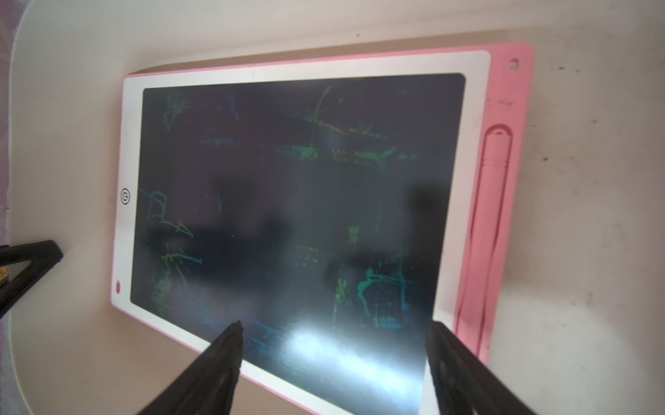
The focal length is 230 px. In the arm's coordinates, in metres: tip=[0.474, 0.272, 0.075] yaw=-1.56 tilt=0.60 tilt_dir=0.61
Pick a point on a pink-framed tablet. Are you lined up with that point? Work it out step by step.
Pink-framed tablet: pixel (317, 183)
Where the gripper would land if it went straight down: (353, 308)
Error right in the picture ≈ -0.021 m
Error up in the picture ≈ 0.062 m
Picture right, in the arm's axes = (cos(yaw), sin(yaw)) = (cos(-1.56), sin(-1.56)) = (0.011, -1.000)
Picture up, in the arm's axes = (-sin(yaw), cos(yaw)) = (1.000, 0.011)
Move = error right × picture right + error up × picture up = -0.021 × (0.011, -1.000) + 0.062 × (1.000, 0.011) = (0.062, 0.022) m
Goal = tip + move = (0.474, 0.272) + (0.062, 0.022) = (0.536, 0.294) m
Length of the move = √(0.062² + 0.022²) = 0.066 m
Lined up (within 0.02 m)? 0.066 ≥ 0.02, so no
